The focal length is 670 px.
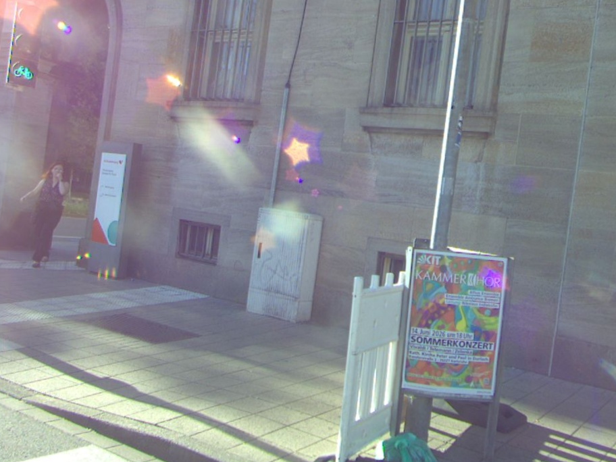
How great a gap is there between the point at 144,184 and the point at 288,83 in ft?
9.66

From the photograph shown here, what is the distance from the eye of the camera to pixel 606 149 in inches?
251

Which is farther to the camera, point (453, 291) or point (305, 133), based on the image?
point (305, 133)

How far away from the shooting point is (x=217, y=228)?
31.7 feet

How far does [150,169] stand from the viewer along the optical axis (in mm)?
10262

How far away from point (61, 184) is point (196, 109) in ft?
9.14

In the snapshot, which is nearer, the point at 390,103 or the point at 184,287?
the point at 390,103

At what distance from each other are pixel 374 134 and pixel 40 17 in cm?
377

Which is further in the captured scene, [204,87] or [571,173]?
[204,87]

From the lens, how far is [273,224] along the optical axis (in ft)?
27.5

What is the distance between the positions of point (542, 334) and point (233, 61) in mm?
5726

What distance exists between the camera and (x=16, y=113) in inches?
492

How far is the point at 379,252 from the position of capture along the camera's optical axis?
7902 millimetres

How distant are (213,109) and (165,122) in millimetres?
1101

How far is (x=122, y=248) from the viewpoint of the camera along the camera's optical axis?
9.97 meters

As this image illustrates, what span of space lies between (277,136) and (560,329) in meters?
4.32

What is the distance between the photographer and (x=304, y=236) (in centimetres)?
811

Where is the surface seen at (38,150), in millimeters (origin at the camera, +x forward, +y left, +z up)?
(12890, 4987, 1446)

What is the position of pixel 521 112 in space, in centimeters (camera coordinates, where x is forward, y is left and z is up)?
(693, -227, 121)

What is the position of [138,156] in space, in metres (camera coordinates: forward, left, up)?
(9.97, 2.46, 1.05)

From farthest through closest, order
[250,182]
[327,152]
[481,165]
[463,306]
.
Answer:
[250,182], [327,152], [481,165], [463,306]

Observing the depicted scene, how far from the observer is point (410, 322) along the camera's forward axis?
410cm

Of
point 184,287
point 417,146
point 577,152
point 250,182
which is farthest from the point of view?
point 184,287
